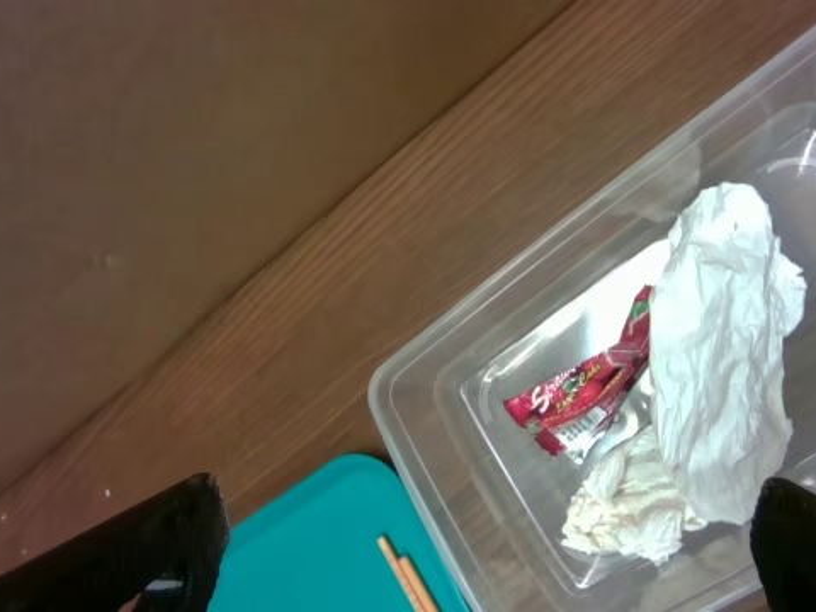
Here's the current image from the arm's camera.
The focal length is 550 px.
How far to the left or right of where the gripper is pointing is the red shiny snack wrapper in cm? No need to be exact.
right: 5 cm

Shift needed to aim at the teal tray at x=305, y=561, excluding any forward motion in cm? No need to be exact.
left: 15 cm; down: 30 cm

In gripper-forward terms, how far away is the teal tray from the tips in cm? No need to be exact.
24 cm

